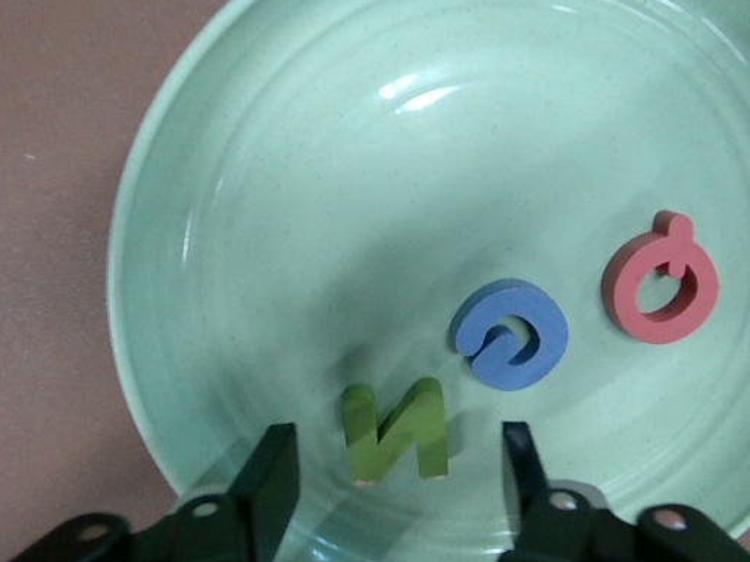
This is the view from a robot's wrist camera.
[request] Which of the red letter at pixel 662,286 or the blue letter at pixel 508,333 could be slid left, as the camera sees it, without getting any closer to the other?
[reply] The blue letter.
[request] To get the blue letter at pixel 508,333 sliding toward the red letter at pixel 662,286, which side of it do I hit, right or left, camera view?
[reply] Left.
[request] Does dragging the mint plate at pixel 255,178 leftward take it away from the middle of the image?
[reply] Yes.
